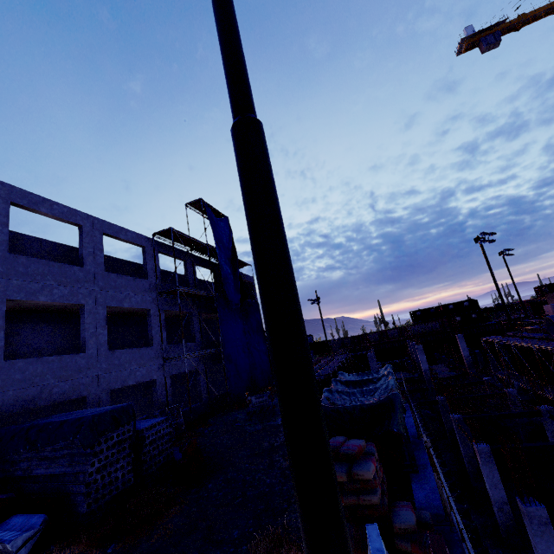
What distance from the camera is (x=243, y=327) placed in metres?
23.3

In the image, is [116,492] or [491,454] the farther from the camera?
[491,454]

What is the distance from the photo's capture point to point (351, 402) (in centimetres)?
856

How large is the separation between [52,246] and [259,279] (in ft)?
61.9

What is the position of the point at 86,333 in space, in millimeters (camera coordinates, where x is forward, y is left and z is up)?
(12539, 8640, -2567)

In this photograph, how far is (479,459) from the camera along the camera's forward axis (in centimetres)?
1389

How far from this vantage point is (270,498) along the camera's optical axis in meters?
6.85

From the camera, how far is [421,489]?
6.05m

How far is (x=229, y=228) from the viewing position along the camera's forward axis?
25312mm

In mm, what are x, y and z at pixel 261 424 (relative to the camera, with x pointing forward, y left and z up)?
(13523, 740, -7205)

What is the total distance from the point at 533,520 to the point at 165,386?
16.5 meters

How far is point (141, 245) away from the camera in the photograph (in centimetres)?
1717

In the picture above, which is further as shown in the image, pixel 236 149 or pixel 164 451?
pixel 164 451

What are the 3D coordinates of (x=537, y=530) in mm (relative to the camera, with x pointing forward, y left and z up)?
(9180, -8649, -8391)

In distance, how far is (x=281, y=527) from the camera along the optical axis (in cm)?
566

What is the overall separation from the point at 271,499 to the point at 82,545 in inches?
172

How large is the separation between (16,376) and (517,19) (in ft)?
248

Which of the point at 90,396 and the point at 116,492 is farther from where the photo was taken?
the point at 90,396

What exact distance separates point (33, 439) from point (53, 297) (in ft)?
18.8

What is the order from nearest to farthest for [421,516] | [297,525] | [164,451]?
1. [421,516]
2. [297,525]
3. [164,451]

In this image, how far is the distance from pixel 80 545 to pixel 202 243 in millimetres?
16810

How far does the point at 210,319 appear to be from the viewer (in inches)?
1157

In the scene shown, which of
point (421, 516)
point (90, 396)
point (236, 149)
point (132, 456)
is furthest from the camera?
point (90, 396)
